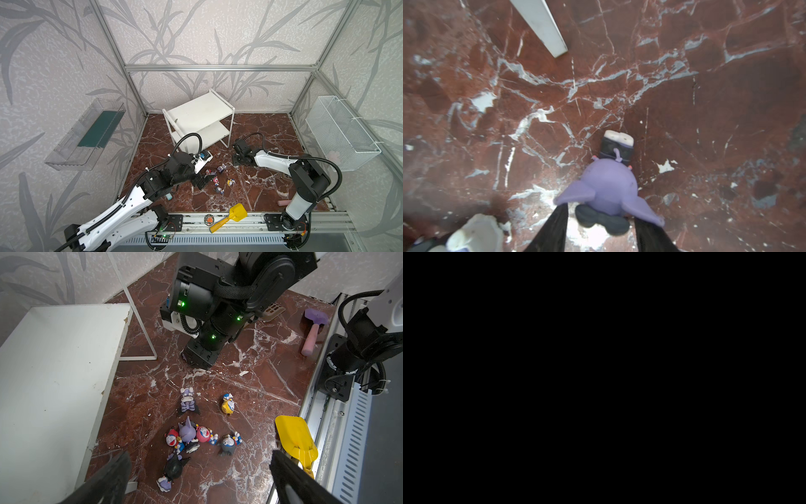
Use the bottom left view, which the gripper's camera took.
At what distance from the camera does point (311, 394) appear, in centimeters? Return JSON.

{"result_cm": 36.2}

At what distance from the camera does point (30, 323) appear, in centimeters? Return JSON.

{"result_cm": 25.7}

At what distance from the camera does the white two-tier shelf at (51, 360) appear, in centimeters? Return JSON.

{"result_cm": 22.0}

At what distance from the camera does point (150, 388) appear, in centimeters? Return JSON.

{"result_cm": 37.7}

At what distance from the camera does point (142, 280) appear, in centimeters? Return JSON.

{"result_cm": 59.4}

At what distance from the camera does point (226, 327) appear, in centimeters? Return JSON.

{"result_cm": 23.4}

